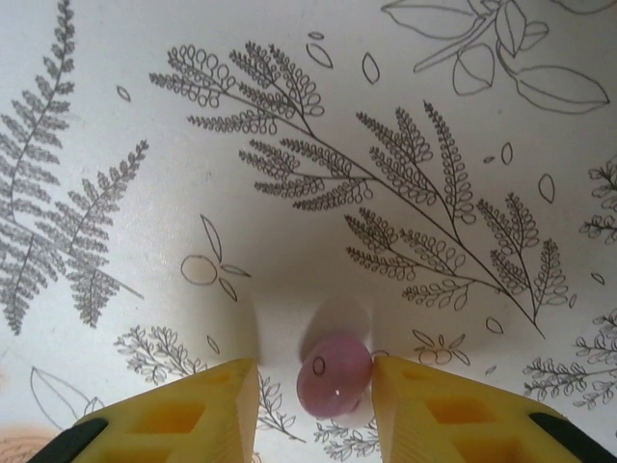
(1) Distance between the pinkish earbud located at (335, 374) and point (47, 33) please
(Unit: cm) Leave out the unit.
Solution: 9.3
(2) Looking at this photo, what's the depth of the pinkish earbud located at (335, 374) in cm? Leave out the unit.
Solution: 9.1
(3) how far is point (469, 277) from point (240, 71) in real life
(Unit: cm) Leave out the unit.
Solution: 7.0
